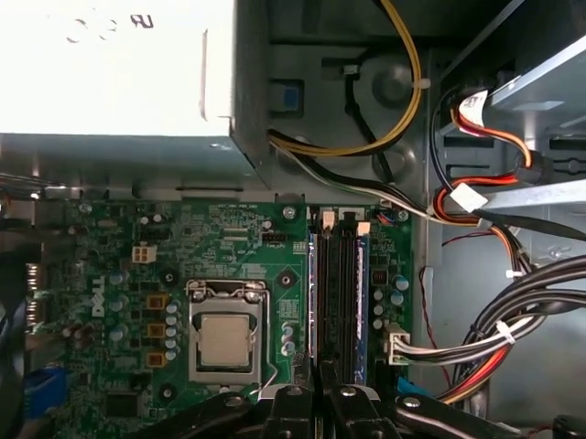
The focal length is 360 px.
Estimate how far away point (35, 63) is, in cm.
9.2
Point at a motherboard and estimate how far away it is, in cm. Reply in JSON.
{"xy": [184, 302], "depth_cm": 23.1}
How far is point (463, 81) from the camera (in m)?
0.173
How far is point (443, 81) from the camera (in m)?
0.231
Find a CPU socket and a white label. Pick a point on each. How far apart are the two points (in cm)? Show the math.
CPU socket: pixel (226, 308), depth ≈ 22.7 cm
White label: pixel (464, 196), depth ≈ 16.6 cm
Gap across the image ≈ 13.7 cm
Depth gap = 22.7 - 16.6 = 6.1 cm
Total distance = sqrt(gap across the image^2 + depth gap^2) = sqrt(13.7^2 + 6.1^2) = 15.0 cm
